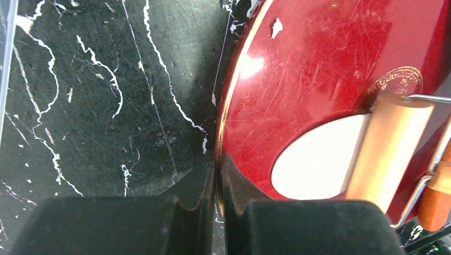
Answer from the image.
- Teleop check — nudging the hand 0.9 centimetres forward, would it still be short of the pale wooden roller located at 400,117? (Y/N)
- Y
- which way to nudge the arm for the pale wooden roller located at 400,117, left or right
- right
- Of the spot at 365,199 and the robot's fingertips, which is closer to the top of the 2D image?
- the robot's fingertips
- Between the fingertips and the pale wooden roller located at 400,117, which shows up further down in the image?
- the fingertips
